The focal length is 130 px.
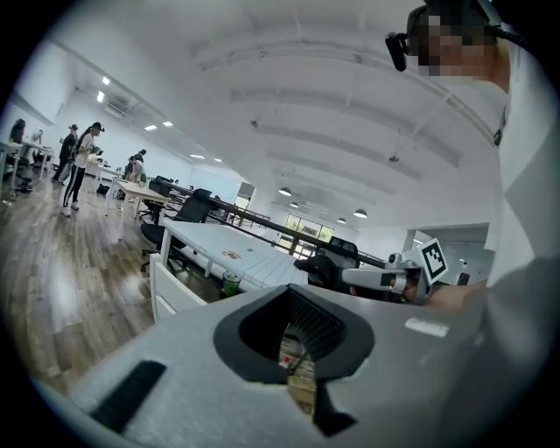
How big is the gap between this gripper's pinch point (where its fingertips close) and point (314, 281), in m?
0.837

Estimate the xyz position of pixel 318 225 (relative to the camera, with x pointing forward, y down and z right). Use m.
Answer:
(6.775, 0.141, 1.834)

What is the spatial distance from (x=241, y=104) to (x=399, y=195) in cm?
598.7

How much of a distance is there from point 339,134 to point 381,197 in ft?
11.191

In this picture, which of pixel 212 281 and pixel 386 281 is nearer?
pixel 386 281

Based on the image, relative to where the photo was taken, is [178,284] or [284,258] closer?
[178,284]

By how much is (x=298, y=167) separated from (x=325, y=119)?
8.666 ft

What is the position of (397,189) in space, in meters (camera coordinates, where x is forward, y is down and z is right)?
(3.810, -1.193, 4.078)

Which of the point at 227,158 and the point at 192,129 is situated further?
the point at 227,158

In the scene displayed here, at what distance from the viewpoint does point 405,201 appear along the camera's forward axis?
13.122ft

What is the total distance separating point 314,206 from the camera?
6.616m

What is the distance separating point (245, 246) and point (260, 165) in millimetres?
5111

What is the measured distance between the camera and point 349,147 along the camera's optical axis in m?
3.216

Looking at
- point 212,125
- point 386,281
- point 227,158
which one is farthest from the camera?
point 227,158

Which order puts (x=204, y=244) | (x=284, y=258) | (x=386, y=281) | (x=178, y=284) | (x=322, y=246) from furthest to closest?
(x=322, y=246) > (x=284, y=258) > (x=204, y=244) > (x=178, y=284) > (x=386, y=281)

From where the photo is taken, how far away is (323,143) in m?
3.523

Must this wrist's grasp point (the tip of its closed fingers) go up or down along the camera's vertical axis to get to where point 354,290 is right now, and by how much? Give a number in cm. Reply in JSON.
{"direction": "down", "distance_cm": 5.8}

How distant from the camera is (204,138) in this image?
2734 millimetres

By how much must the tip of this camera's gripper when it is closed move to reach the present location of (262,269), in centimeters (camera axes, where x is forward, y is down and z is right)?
(73.5, 25.6, -14.7)

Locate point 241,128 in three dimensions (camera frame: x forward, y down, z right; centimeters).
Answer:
(359.7, -302.2, -133.8)

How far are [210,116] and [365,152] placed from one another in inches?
166.94

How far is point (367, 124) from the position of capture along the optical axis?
2229 millimetres

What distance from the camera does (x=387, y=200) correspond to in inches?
184.11

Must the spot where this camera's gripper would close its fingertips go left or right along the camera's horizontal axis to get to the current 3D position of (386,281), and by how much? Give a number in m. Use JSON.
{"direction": "right", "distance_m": 0.143}

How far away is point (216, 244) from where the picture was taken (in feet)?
3.057

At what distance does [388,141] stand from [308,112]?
6.629ft

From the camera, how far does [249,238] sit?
1.567 metres
